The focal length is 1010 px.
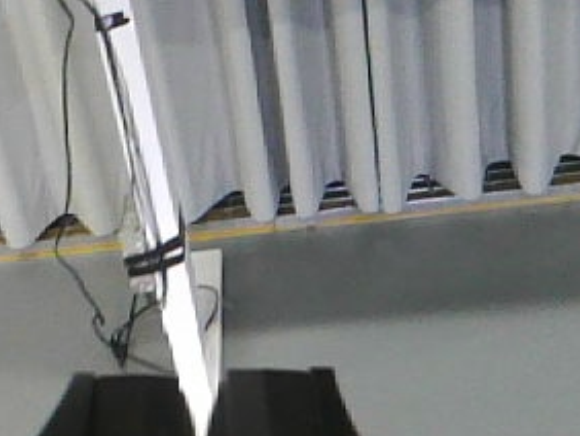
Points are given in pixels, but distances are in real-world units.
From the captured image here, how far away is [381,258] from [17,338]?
62.1cm

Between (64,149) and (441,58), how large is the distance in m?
0.662

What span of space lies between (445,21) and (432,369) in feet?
1.801

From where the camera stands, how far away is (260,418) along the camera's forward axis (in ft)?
0.365

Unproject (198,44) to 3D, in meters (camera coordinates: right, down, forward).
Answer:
(-0.152, -0.290, 1.679)

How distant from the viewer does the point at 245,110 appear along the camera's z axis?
1.695 metres

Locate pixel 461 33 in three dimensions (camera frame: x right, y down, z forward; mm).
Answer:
(273, -294, 1643)

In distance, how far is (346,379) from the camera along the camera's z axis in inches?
58.20

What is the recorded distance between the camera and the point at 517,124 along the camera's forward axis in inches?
68.66

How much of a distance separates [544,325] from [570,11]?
0.513m

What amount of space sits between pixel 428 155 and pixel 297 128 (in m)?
0.254

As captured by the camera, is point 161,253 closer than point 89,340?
Yes

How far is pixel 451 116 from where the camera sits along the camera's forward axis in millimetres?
1720

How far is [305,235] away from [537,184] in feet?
1.335

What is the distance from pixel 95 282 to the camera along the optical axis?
5.697 feet

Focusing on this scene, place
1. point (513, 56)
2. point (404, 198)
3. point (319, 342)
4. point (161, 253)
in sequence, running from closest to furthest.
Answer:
1. point (161, 253)
2. point (319, 342)
3. point (513, 56)
4. point (404, 198)

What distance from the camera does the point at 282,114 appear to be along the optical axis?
67.08 inches

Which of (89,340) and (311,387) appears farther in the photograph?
(89,340)

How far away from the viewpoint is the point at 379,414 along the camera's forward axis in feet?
4.695

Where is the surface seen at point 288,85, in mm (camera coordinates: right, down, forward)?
(-2, -218, 1669)

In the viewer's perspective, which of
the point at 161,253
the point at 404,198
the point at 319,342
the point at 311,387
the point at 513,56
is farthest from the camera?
the point at 404,198

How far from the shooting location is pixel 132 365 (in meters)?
1.538

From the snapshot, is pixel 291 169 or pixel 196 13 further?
pixel 291 169
